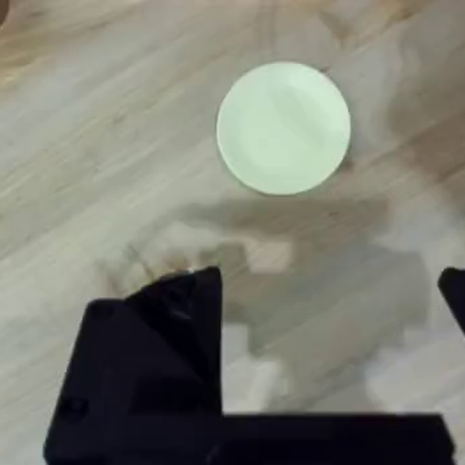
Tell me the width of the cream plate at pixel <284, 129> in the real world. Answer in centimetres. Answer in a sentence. The cream plate at pixel <284, 129> is roughly 11.7 cm across.
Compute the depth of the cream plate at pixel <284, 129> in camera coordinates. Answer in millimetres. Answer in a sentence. The camera sees the cream plate at pixel <284, 129> at a depth of 420 mm.
